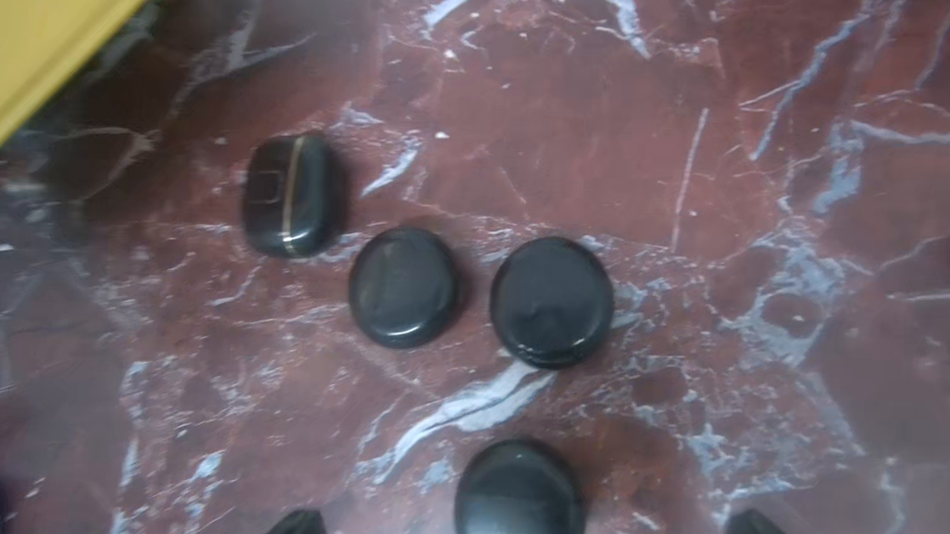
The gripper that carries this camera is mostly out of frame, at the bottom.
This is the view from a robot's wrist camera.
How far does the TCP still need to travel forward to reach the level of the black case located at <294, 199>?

11.9 centimeters.

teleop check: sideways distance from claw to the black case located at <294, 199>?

Left 10.0 centimeters.

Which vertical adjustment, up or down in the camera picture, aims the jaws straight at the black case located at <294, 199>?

Up.

